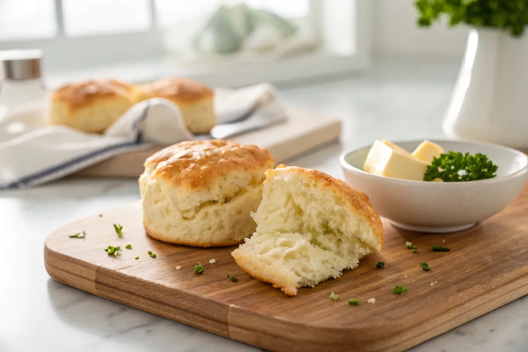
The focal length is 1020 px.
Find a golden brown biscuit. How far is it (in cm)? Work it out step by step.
Position in the image: (308, 230)
Edge pixels: (234, 258), (370, 204)
Size in the image = √((370 − 234)² + (258 − 204)²) = 146 px
True size ≈ 7.3 cm
Depth = focal length × true size ÷ size in the image = 1020 × 7.3 ÷ 146 = 51.0 cm
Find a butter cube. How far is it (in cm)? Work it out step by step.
Position in the image: (393, 163)
Edge pixels: (367, 155), (425, 171)
Size in the image = √((425 − 367)² + (171 − 155)²) = 60 px
True size ≈ 3.3 cm
Depth = focal length × true size ÷ size in the image = 1020 × 3.3 ÷ 60 = 56.1 cm
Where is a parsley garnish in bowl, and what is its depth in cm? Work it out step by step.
Position in the image: (460, 168)
Edge pixels: (427, 169), (496, 166)
Size in the image = √((496 − 427)² + (169 − 166)²) = 69 px
True size ≈ 3.8 cm
Depth = focal length × true size ÷ size in the image = 1020 × 3.8 ÷ 69 = 56.2 cm
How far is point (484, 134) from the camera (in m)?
0.736
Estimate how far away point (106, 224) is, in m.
0.573
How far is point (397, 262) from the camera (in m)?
0.516
